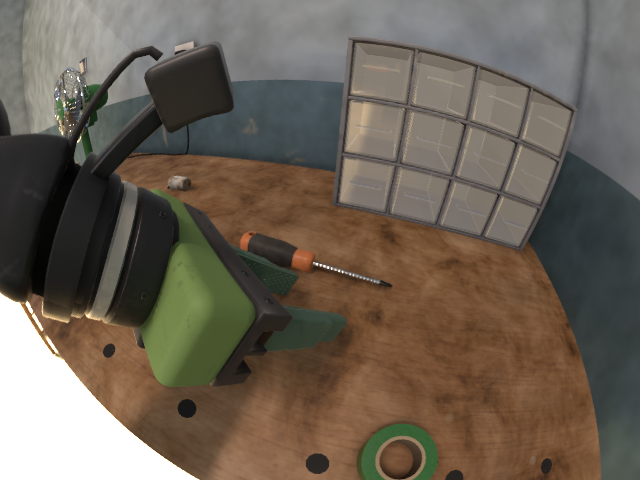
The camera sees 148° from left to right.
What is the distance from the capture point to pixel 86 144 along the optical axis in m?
0.54

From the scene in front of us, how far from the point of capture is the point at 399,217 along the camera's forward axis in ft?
1.42

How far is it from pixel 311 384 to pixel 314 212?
0.972ft

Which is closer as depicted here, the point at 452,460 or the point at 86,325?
the point at 452,460

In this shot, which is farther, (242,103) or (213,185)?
(242,103)

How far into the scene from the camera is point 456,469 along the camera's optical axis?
0.12 meters

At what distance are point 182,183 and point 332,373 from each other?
1.515 feet

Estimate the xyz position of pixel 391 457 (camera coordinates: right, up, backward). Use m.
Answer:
(0.058, -0.177, -0.141)

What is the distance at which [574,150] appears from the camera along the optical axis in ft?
1.11

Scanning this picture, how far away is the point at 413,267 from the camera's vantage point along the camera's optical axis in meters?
0.33

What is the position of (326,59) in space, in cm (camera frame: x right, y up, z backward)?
(1.5, 41.4, -46.5)

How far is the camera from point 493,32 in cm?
30.7

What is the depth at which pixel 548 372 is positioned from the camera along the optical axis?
18.2 centimetres

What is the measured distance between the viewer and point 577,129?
316 millimetres

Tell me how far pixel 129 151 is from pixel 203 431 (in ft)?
0.69

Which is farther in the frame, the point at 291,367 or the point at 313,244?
the point at 313,244

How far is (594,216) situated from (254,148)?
85.7 centimetres

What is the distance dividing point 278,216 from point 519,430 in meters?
0.45

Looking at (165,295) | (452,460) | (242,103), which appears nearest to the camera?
(165,295)

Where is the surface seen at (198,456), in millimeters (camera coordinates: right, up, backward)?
(-98, -174, -128)

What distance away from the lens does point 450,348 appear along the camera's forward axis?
22.8 centimetres

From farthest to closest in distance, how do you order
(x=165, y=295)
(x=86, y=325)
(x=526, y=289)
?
(x=526, y=289) → (x=86, y=325) → (x=165, y=295)

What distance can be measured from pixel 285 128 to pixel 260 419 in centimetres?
61.4
